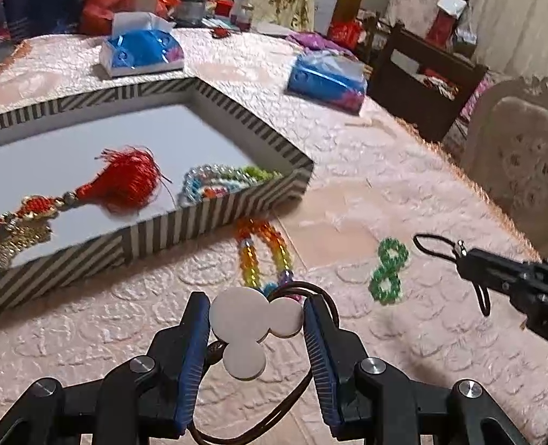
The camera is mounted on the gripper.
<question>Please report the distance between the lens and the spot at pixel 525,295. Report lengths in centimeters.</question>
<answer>Around 14.4 cm.</answer>
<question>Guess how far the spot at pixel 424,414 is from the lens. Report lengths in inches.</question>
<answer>Around 2.6 in.</answer>
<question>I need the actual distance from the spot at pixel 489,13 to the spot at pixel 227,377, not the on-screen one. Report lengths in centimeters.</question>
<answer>Around 391.3 cm.</answer>
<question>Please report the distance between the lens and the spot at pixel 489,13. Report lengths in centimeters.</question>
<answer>Around 239.5 cm.</answer>
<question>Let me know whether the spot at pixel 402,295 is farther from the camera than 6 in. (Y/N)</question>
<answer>Y.</answer>
